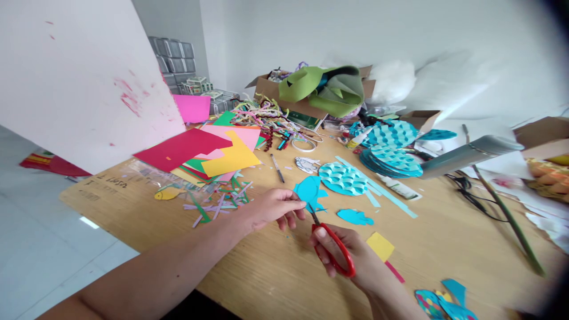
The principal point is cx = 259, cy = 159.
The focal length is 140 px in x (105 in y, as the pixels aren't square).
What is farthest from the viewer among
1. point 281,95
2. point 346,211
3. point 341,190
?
point 281,95

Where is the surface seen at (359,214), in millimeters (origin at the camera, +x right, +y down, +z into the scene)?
(236, 173, 328)

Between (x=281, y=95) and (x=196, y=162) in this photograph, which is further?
(x=281, y=95)

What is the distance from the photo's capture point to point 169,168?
1.148ft

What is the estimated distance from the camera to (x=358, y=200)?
0.361m

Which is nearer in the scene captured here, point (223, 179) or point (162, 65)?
point (223, 179)

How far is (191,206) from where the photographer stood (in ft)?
0.948

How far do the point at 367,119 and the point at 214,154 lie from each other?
0.801m

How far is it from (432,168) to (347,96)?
16.20 inches

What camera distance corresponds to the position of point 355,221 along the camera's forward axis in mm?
315

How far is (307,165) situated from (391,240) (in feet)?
0.916

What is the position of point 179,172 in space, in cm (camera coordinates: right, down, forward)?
(-19.9, 4.4, 34.5)

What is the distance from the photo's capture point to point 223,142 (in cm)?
44.1

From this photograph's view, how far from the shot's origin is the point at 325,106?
1.285 ft

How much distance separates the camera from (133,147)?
0.358 m

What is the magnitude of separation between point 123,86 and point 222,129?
0.264 metres

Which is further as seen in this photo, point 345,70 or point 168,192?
point 345,70

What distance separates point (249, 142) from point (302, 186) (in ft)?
0.843

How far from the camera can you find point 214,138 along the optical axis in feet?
1.474

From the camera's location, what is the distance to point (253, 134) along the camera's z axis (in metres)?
0.472

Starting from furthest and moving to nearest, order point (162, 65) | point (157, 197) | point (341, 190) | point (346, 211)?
point (162, 65)
point (341, 190)
point (346, 211)
point (157, 197)

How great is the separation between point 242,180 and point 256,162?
80mm

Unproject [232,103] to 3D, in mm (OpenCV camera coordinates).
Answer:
(-121, -331, 625)
